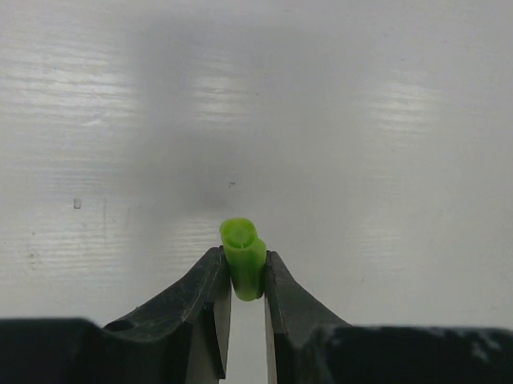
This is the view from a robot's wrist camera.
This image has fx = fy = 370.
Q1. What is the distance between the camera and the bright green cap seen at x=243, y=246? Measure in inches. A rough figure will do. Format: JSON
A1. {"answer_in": 5}

